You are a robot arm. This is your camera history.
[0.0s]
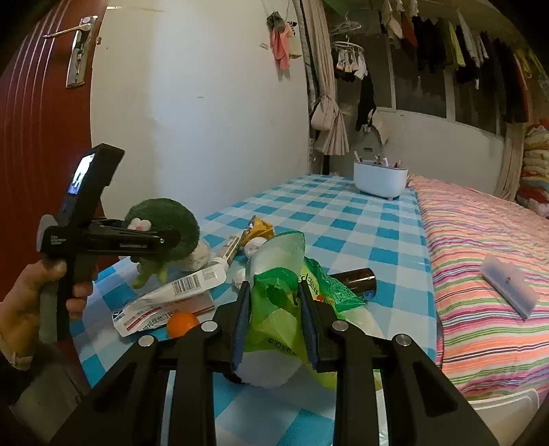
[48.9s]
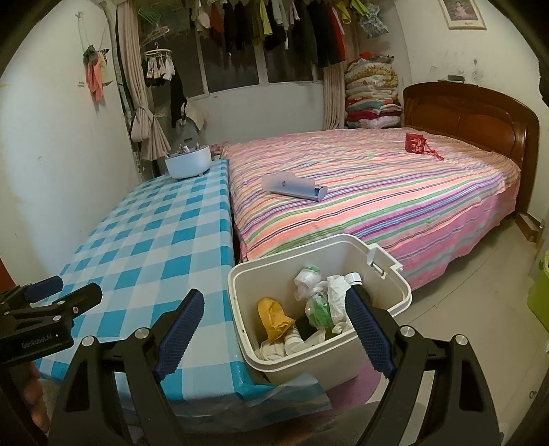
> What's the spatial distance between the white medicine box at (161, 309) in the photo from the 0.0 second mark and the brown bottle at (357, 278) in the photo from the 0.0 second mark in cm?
23.9 cm
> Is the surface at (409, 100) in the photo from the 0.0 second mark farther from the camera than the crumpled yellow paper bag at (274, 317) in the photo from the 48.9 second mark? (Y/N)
Y
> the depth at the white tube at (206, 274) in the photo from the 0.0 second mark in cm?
23.0 cm
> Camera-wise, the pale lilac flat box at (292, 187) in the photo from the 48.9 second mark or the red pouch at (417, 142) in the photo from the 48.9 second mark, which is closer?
the pale lilac flat box
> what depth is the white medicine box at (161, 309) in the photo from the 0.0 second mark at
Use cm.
21.0 cm
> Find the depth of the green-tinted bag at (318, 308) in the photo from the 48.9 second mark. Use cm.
28.3 cm
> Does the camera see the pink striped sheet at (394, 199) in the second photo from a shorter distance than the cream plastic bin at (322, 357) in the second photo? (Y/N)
N
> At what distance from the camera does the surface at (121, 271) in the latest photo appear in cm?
35.1 cm
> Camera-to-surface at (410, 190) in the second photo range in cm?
47.9 cm
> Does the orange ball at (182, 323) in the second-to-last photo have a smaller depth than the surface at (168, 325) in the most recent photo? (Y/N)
N
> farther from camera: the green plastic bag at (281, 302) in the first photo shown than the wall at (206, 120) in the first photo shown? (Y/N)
N
